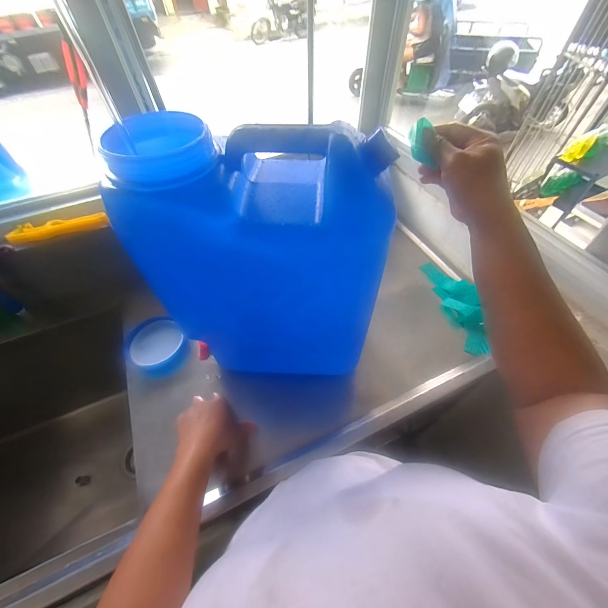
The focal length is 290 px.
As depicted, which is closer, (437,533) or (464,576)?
(464,576)

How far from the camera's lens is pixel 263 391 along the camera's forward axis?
0.602 meters

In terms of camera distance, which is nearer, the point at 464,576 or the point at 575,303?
the point at 464,576

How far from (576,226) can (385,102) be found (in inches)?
41.72

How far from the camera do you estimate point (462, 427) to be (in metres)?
0.908

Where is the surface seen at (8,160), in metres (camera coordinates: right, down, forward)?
(-0.755, -0.367, 0.746)

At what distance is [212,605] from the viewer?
0.604 ft

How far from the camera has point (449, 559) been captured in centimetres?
17.2

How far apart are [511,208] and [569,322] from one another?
132mm

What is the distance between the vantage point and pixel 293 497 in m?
0.303

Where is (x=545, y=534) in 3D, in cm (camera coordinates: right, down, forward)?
(14.4, 13.8, 17.4)

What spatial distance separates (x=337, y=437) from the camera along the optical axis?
51.4cm

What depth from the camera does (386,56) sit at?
68.5 centimetres

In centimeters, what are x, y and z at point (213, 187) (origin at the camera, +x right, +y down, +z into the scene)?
(-9.3, -12.0, 30.0)

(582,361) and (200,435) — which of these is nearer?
(582,361)

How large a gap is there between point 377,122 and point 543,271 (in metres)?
0.654

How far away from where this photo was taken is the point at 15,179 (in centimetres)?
74.2

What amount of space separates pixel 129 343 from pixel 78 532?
0.594 meters

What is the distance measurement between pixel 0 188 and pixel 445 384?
3.656 feet

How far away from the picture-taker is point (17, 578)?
412 millimetres

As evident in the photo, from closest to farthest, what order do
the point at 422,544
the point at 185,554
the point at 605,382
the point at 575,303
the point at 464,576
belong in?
the point at 464,576 → the point at 422,544 → the point at 605,382 → the point at 185,554 → the point at 575,303

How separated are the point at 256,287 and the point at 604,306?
0.574m

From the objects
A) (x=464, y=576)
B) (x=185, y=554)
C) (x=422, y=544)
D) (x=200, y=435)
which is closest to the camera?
(x=464, y=576)
